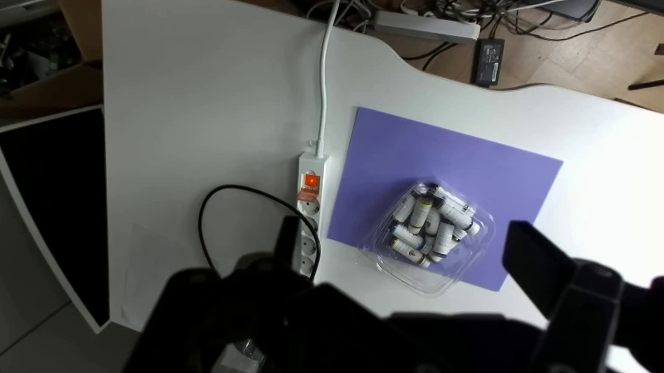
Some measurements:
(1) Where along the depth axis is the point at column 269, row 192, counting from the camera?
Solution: 71.5 centimetres
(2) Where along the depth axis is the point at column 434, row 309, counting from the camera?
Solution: 73.2 centimetres
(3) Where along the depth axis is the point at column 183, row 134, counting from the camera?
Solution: 70.6 centimetres
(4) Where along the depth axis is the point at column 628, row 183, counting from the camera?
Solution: 57.3 centimetres
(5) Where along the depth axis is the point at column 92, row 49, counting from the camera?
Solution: 108.6 centimetres
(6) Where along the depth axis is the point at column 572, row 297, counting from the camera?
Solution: 9.5 centimetres
